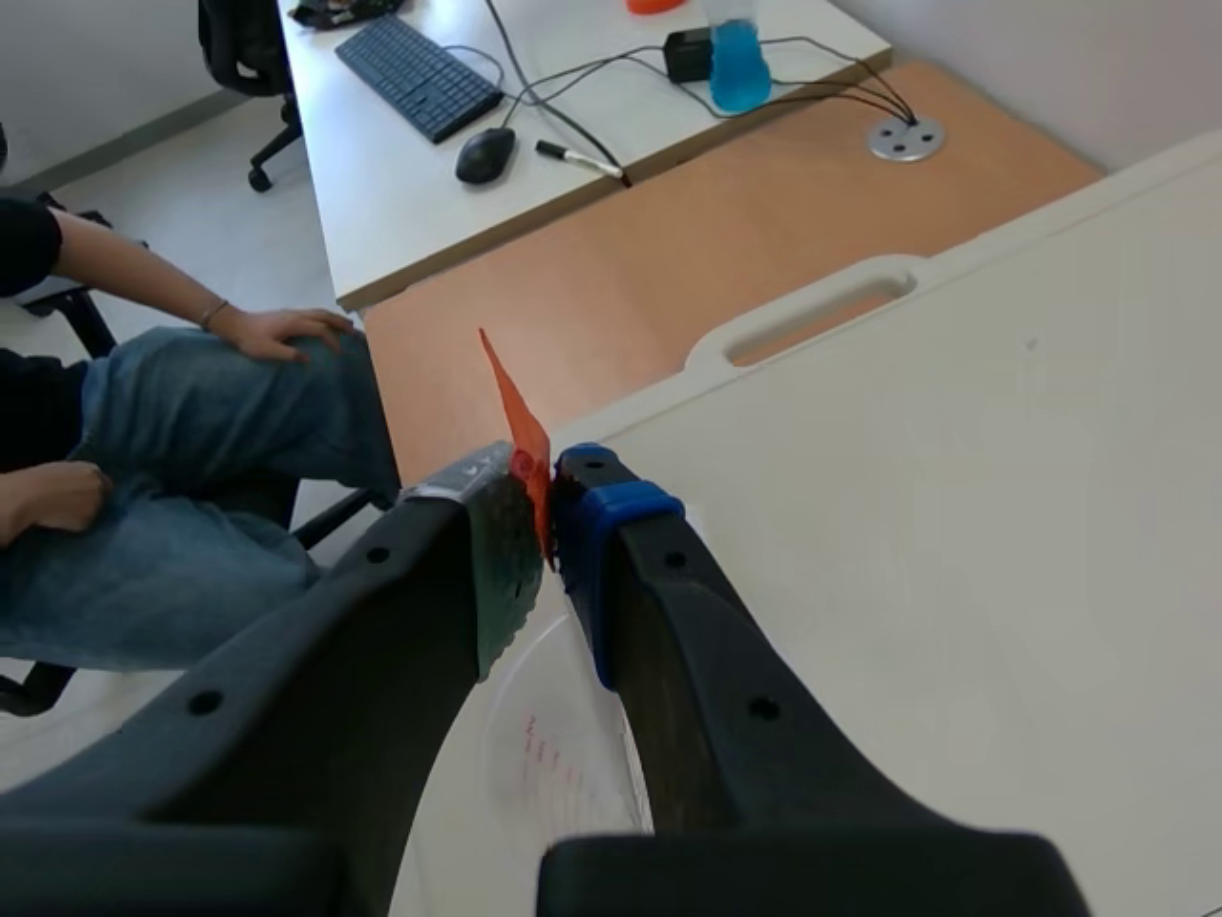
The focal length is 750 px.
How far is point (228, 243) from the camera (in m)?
2.245
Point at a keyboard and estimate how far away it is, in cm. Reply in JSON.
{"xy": [430, 86], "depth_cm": 101.1}
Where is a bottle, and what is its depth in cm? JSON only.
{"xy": [739, 71], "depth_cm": 81.1}
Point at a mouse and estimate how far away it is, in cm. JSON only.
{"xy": [485, 153], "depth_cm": 87.1}
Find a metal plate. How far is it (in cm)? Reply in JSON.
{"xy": [898, 142], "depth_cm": 75.2}
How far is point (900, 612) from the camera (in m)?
0.280
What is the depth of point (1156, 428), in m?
0.293
